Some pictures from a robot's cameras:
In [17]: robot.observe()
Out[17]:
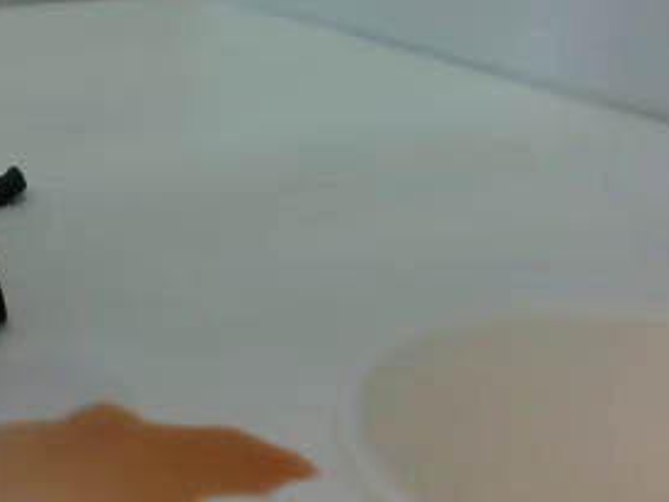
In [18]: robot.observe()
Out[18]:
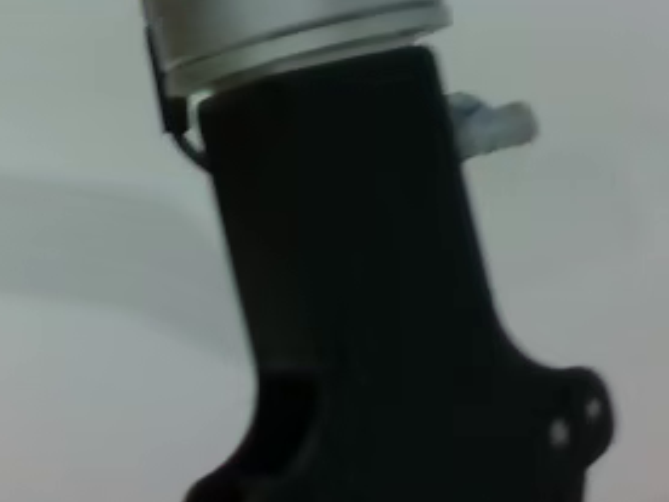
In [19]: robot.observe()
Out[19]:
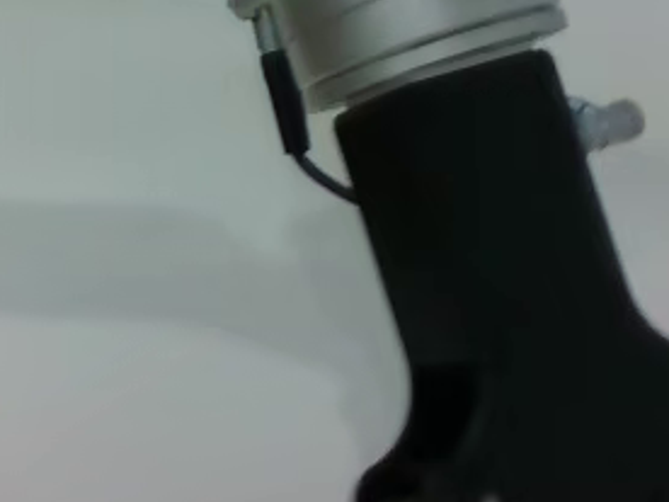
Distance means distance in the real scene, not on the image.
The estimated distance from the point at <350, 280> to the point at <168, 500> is 11.2 cm.
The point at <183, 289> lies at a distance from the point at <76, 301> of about 3.4 cm.
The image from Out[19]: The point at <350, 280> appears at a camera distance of 48.2 cm.
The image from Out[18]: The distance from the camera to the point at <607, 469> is 40.8 cm.
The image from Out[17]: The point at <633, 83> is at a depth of 64.1 cm.
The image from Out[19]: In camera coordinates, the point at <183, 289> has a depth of 47.1 cm.
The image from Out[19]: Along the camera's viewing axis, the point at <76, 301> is 46.2 cm out.
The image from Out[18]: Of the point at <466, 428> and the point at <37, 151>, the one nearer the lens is the point at <466, 428>.
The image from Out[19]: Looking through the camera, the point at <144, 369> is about 43.9 cm away.
